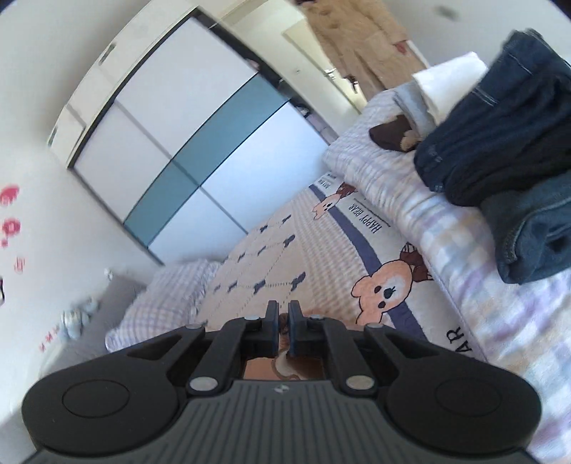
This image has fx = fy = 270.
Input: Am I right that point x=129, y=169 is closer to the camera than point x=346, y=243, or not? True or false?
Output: False.
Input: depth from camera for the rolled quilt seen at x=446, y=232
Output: Approx. 247 mm.
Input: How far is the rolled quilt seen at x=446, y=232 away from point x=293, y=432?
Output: Approx. 274 mm.
